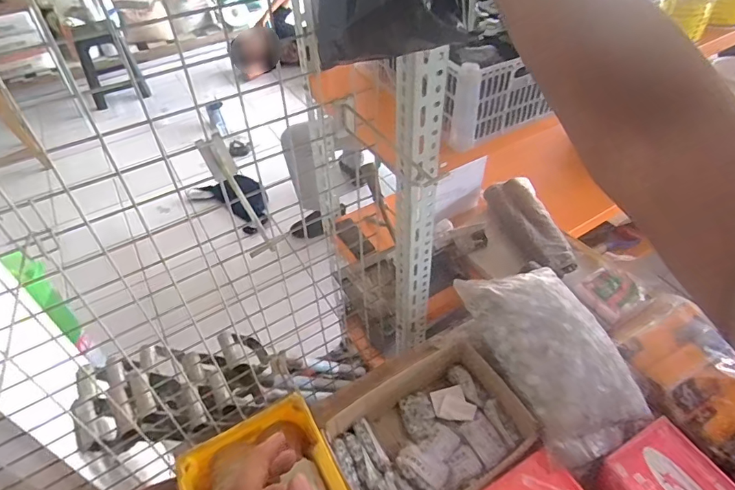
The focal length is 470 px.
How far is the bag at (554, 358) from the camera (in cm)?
81.6
